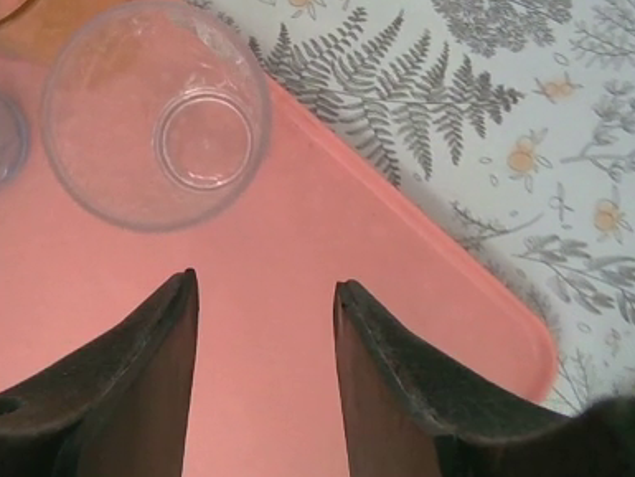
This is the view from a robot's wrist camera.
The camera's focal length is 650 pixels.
[request] Would you say the salmon-pink tray located at (32, 276) is left or right of the gripper?
[reply] left
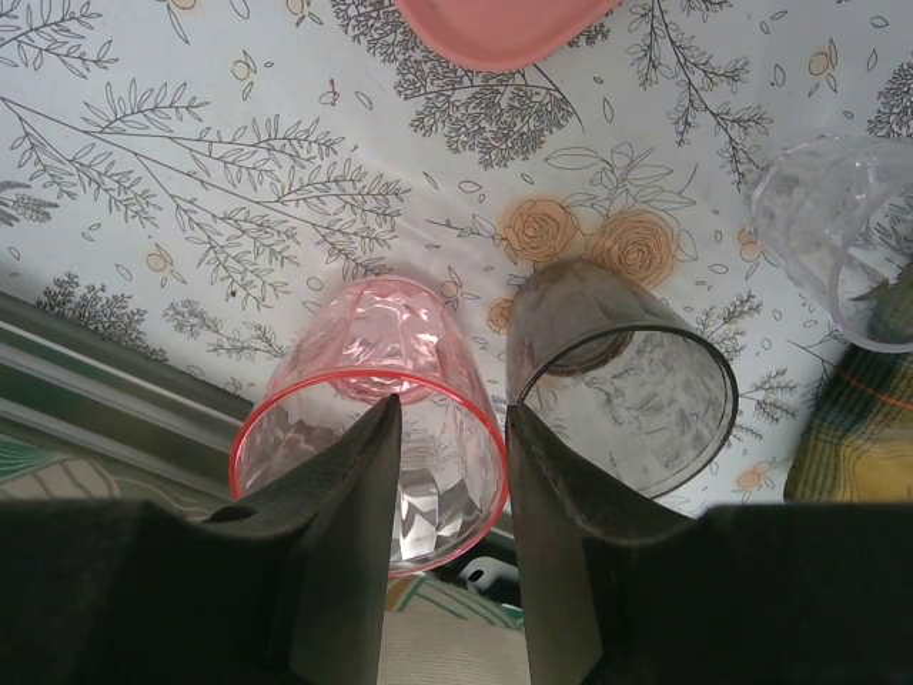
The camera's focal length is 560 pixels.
[request] Would you say the plaid cloth located at (853, 457) is left or right of the gripper?
[reply] right
